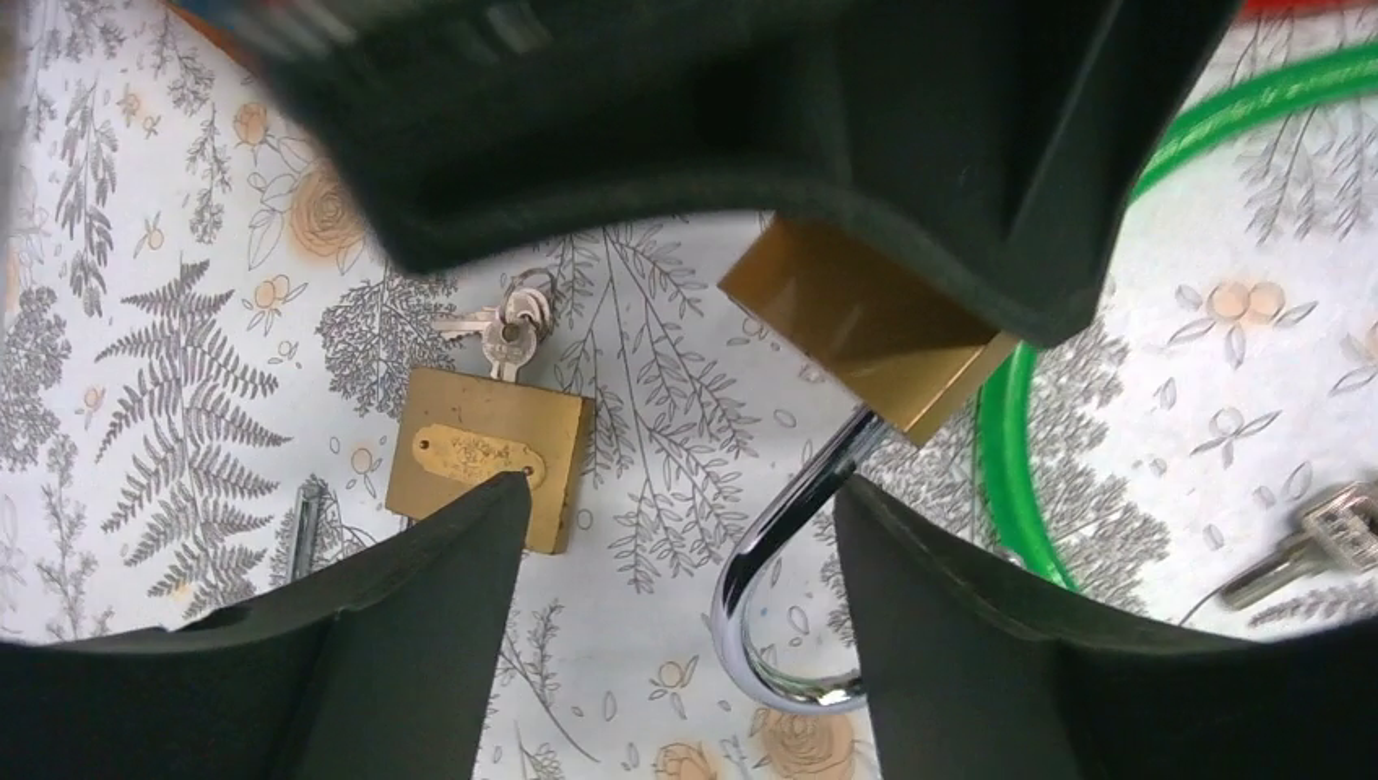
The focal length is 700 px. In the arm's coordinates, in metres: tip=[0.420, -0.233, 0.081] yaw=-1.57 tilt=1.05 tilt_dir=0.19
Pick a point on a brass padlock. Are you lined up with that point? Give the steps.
Brass padlock: pixel (485, 426)
Spot straight below the gripper: (752, 490)
Offset right in the image: about -0.081 m
Offset up in the image: about 0.019 m
Image right, in the arm's axes = (cos(yaw), sin(yaw)) = (cos(-1.57), sin(-1.57)) = (0.001, -1.000)
Image up, in the arm's axes = (-sin(yaw), cos(yaw)) = (1.000, 0.001)
Move = offset right * image right + offset up * image up = -0.081 * (0.001, -1.000) + 0.019 * (1.000, 0.001) = (0.019, 0.081) m
New position = tip + move = (0.420, -0.233) + (0.019, 0.081) = (0.439, -0.152) m
Length of the move = sqrt(0.019^2 + 0.081^2) = 0.083 m
Lined up (within 0.02 m)? 0.083 >= 0.02, so no
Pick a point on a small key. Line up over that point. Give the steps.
Small key: pixel (509, 337)
Spot straight below the gripper: (752, 490)
Offset right in the image: about -0.079 m
Offset up in the image: about 0.050 m
Image right, in the arm's axes = (cos(yaw), sin(yaw)) = (cos(-1.57), sin(-1.57)) = (0.001, -1.000)
Image up, in the arm's axes = (-sin(yaw), cos(yaw)) = (1.000, 0.001)
Move = offset right * image right + offset up * image up = -0.079 * (0.001, -1.000) + 0.050 * (1.000, 0.001) = (0.050, 0.079) m
New position = tip + move = (0.420, -0.233) + (0.050, 0.079) = (0.470, -0.154) m
Length of the move = sqrt(0.050^2 + 0.079^2) = 0.093 m
Lined up before moving (within 0.02 m)? 0.093 >= 0.02, so no
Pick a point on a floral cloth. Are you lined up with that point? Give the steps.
Floral cloth: pixel (216, 325)
Spot straight below the gripper: (752, 490)
Offset right in the image: about -0.217 m
Offset up in the image: about 0.065 m
Image right, in the arm's axes = (cos(yaw), sin(yaw)) = (cos(-1.57), sin(-1.57)) = (0.001, -1.000)
Image up, in the arm's axes = (-sin(yaw), cos(yaw)) = (1.000, 0.001)
Move = offset right * image right + offset up * image up = -0.217 * (0.001, -1.000) + 0.065 * (1.000, 0.001) = (0.065, 0.217) m
New position = tip + move = (0.420, -0.233) + (0.065, 0.217) = (0.485, -0.016) m
Length of the move = sqrt(0.065^2 + 0.217^2) = 0.227 m
Lined up (within 0.02 m)? 0.227 >= 0.02, so no
